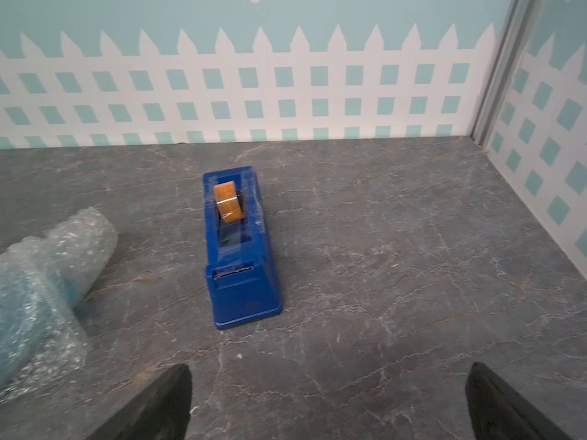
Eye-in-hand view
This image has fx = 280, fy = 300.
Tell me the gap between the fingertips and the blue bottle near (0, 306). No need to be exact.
27 cm
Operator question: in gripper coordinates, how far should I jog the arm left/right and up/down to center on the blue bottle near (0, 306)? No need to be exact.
left 25 cm, down 6 cm
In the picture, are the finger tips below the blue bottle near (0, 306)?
yes
